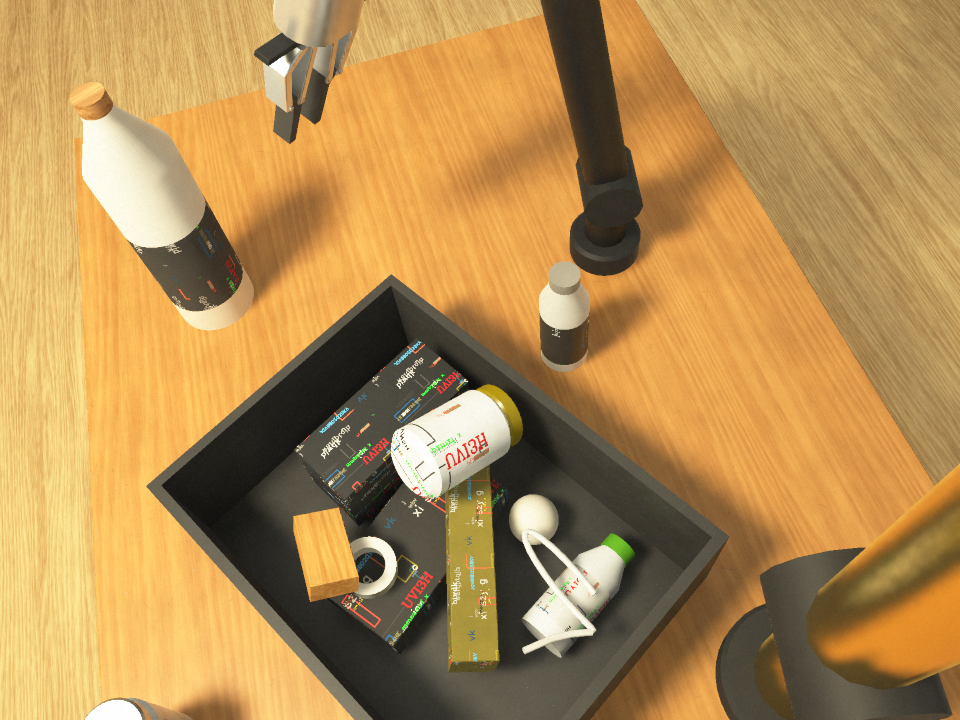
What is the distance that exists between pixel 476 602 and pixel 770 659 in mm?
235

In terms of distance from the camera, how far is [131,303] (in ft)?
3.222

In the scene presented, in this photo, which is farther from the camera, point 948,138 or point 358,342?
point 948,138

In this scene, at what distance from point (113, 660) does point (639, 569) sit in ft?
1.639

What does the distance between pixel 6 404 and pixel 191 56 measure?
1052 millimetres

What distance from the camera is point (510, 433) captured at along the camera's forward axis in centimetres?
72.9

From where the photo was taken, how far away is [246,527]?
82.6 centimetres

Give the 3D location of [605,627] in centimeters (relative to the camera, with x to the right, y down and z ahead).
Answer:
(11.4, 24.2, 74.9)

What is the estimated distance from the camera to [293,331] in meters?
0.943

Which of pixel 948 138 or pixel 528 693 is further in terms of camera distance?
pixel 948 138

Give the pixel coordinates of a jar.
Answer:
[456,440]

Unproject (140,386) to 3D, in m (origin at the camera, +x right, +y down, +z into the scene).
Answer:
(-0.379, 0.030, 0.923)

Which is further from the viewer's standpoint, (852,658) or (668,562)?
(668,562)

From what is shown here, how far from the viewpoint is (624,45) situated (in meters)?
1.133

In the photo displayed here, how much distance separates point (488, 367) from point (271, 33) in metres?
1.796

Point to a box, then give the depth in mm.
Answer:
(369, 428), 768 mm

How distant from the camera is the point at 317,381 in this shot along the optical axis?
2.685 feet

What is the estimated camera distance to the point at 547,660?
2.425 ft

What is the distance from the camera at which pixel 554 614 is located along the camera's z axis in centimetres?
71.3
